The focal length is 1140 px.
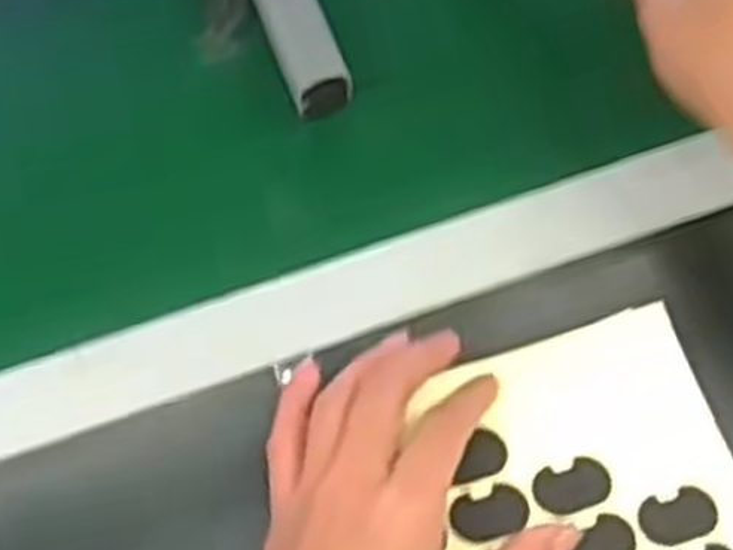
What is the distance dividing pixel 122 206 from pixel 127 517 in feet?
1.313

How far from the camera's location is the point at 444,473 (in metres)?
0.391

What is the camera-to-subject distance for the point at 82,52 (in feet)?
2.401

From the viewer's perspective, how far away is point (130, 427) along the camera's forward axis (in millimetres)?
427

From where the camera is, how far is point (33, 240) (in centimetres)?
75.8

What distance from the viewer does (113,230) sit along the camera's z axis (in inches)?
30.92

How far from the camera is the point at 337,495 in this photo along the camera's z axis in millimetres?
374

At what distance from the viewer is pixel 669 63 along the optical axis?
43.3 cm

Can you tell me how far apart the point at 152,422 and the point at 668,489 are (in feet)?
0.634

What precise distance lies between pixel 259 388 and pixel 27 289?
1.251ft

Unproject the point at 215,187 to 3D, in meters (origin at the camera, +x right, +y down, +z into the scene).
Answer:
(-0.108, -0.062, 0.797)

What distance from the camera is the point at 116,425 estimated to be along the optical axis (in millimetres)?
427

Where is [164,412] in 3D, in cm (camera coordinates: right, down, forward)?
(-7.8, 5.2, 43.0)

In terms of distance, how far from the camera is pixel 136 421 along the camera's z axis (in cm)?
42.8

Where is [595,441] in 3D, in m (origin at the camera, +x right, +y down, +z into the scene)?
(0.085, 0.063, 0.433)
